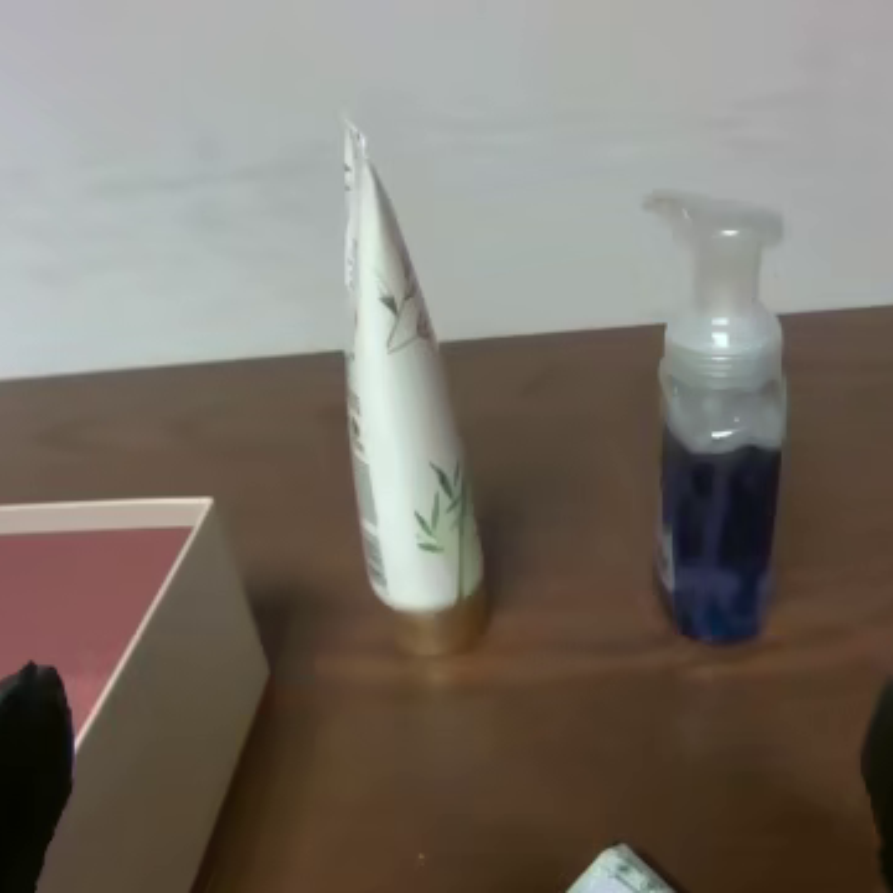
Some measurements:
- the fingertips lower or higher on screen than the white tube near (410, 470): lower
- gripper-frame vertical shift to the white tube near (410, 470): 61 mm down
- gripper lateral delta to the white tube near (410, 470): 22 mm to the left
